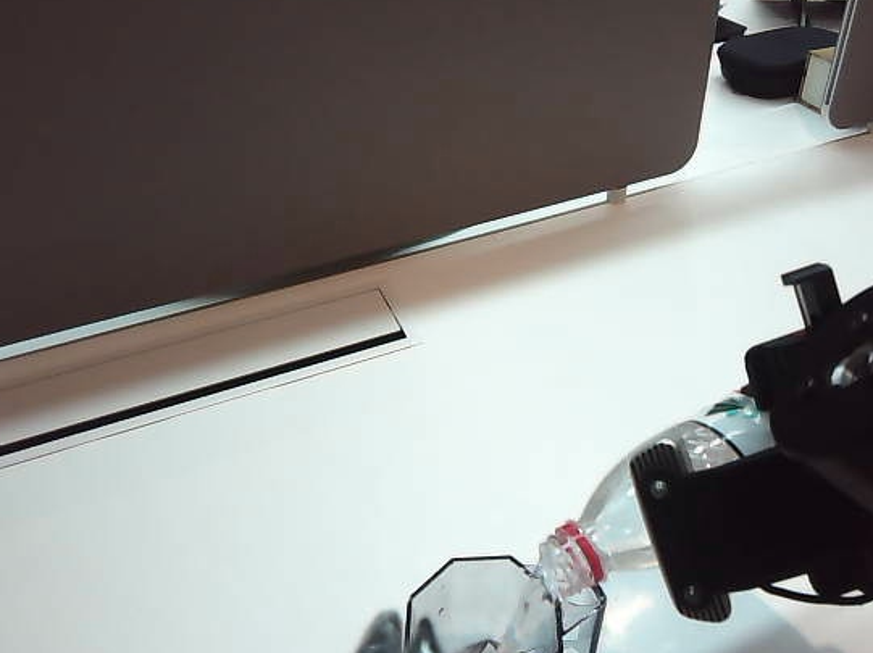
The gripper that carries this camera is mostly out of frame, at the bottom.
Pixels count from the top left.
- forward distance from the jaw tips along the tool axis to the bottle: 7.9 inches
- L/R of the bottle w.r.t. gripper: right
